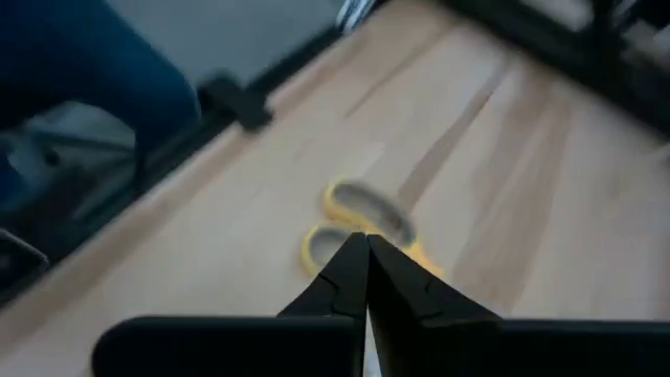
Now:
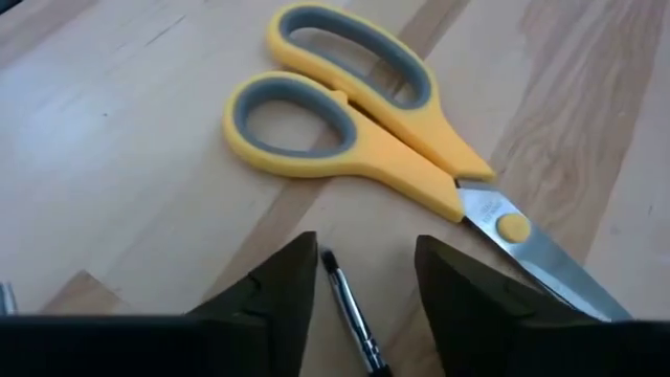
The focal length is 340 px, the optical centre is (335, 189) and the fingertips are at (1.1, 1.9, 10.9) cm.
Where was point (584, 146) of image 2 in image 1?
[506, 266]
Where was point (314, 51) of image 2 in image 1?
[349, 207]
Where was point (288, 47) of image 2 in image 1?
[335, 206]
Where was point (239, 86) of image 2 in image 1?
[309, 231]
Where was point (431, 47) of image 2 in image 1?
[415, 203]
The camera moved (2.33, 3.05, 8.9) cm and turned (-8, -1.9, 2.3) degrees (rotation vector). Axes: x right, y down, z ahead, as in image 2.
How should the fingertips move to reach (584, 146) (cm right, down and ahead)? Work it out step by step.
Same point in image 1: (506, 266)
Lens distortion: small
Without the rotation = (506, 266) rotated by (8, 1.9, -2.3) degrees = (519, 211)
Disparity in x = 519 - 584 = -65 px
Pixels from centre = 519 - 335 = 184 px
Depth = (focal length * move right - pixels from centre * move ahead) / disparity = (340 * 2.33 - 184 * 8.9) / (-65) = (792.2 - 1637.6) / (-65) = -845.4 / (-65) = 13.0 cm
Right of the camera ≈ 9.7 cm
Down from the camera ≈ -1.7 cm
From the fingertips = (right, down, depth) - fingertips = (9.7, -1.7, 13.0) - (1.1, 1.9, 10.9) = (8.6, -3.6, 2.1) cm
Is that point where the fingertips would close? no
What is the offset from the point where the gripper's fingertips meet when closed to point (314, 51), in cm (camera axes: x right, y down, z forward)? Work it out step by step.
Same point in image 1: (349, 207)
Lens distortion: small
Without the rotation = (349, 207) rotated by (8, 1.9, -2.3) degrees = (360, 159)
Disparity in y = 159 - 51 = 108 px
Pixels from centre = 159 - 189 = -30 px
Depth = (focal length * move down - pixels from centre * move ahead) / disparity = (340 * 3.05 - (-30) * 8.9) / 108 = (1037 - (-267)) / 108 = 1304 / 108 = 12.1 cm
Right of the camera = (x - centre x) * depth / focal length = (314 - 335) * 12.1 / 340 = -0.7 cm
Down from the camera = (y - centre y) * depth / focal length = (51 - 189) * 12.1 / 340 = -4.9 cm
From the fingertips = (right, down, depth) - fingertips = (-0.7, -4.9, 12.1) - (1.1, 1.9, 10.9) = (-1.8, -6.8, 1.2) cm
Is that point where the fingertips would close? no
